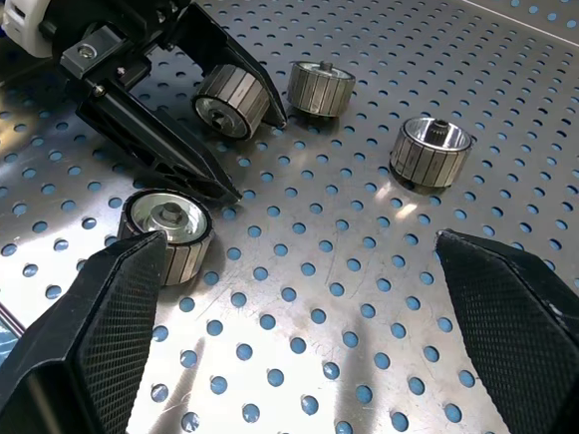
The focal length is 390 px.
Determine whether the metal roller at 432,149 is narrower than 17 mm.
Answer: no
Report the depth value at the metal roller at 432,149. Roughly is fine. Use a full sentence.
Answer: The metal roller at 432,149 sits 0.19 m from the camera.
